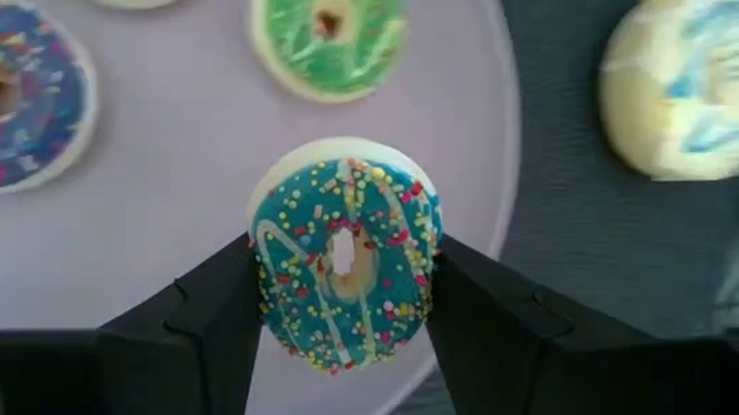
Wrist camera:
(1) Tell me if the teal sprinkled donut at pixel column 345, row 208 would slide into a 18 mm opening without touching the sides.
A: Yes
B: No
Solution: B
